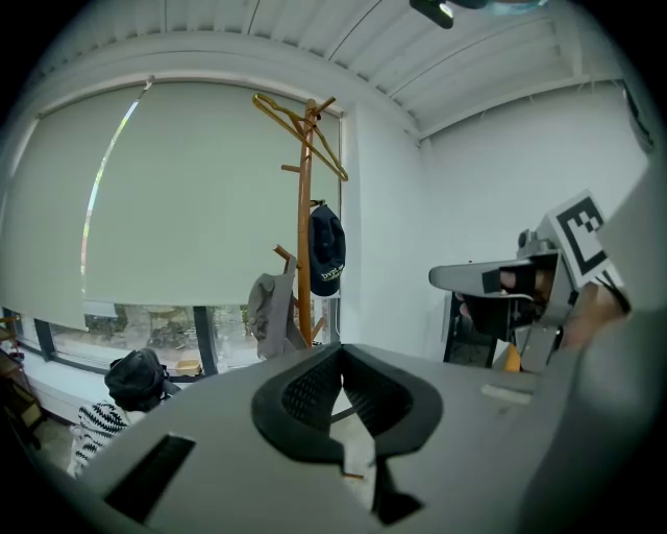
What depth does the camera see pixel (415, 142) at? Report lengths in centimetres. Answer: about 152.7 cm
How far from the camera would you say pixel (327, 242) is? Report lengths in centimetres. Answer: about 43.6 cm
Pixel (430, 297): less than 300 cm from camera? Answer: yes
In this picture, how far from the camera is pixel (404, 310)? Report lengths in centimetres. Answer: about 124.7 cm
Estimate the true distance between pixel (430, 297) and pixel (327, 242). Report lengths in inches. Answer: about 60.3 in
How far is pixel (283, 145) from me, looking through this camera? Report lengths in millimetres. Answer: about 935 mm
